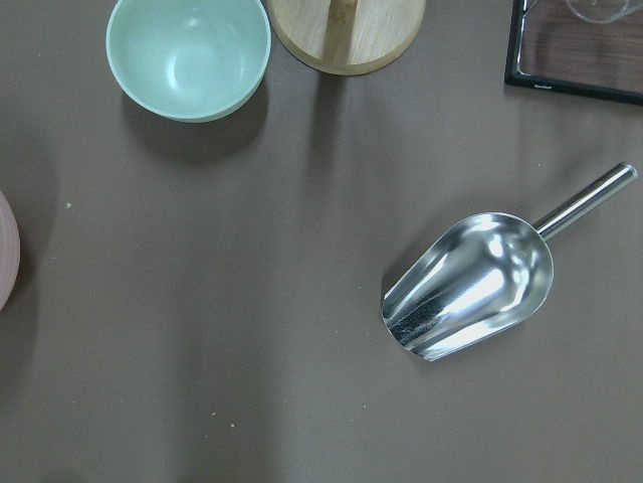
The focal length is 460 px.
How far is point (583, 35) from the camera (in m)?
0.444
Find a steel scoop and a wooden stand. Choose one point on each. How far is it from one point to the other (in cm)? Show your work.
Steel scoop: pixel (472, 287), depth ~ 39.7 cm
Wooden stand: pixel (347, 30), depth ~ 43.4 cm
Gap in the image plane ~ 25.8 cm
Depth gap = 43.4 - 39.7 = 3.7 cm
Distance = sqrt(gap in the image plane**2 + depth gap**2) = sqrt(25.8**2 + 3.7**2) = 26.1 cm
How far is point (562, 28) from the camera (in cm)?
44.4
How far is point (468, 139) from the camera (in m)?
0.438
